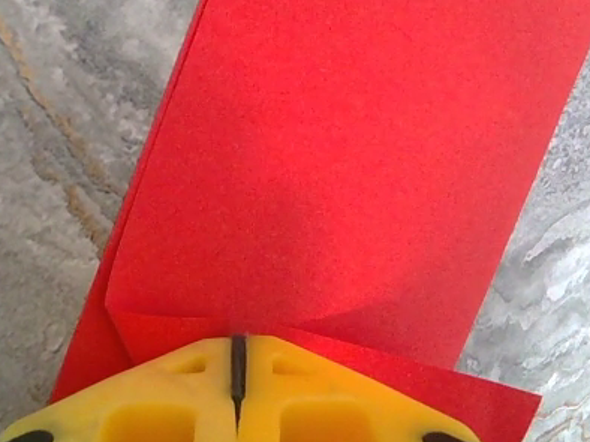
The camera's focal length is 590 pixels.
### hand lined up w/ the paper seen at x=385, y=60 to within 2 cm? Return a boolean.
false

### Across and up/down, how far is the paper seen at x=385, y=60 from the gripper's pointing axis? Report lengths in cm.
2.3 cm to the right, then 4.4 cm up

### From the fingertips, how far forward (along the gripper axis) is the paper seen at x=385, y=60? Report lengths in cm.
2.2 cm

